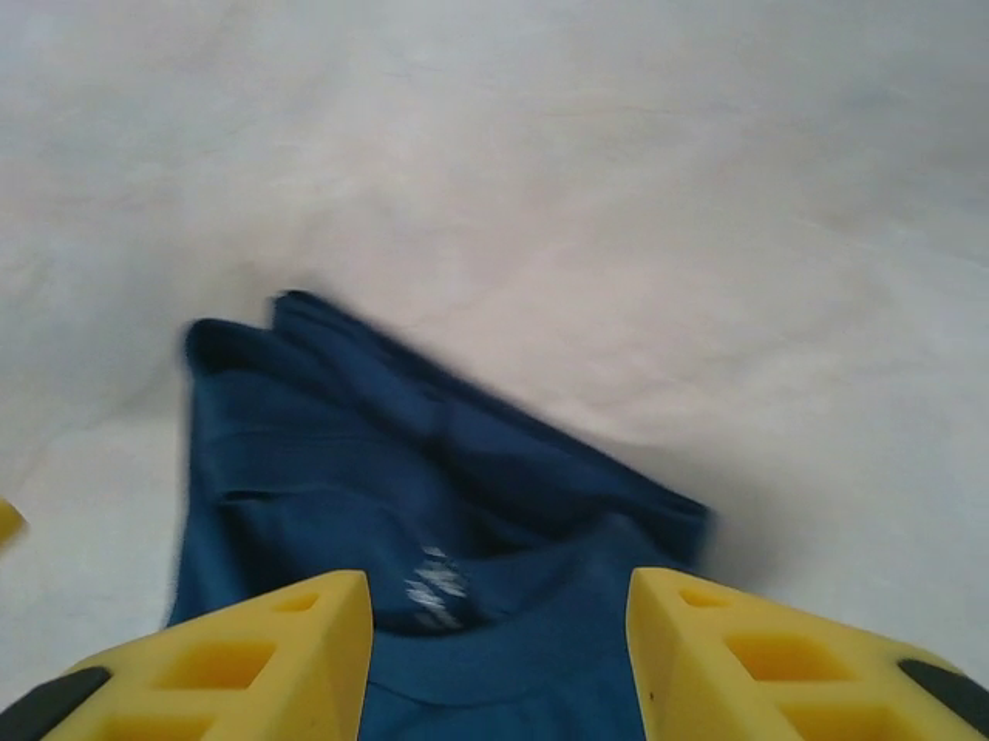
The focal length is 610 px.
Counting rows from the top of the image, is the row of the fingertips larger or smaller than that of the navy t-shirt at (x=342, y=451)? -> larger
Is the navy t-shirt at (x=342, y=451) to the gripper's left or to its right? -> left
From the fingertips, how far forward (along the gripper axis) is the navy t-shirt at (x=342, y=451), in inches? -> about 4.9 inches
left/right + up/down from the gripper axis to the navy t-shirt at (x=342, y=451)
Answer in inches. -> 2.2 inches to the left, then 2.2 inches down
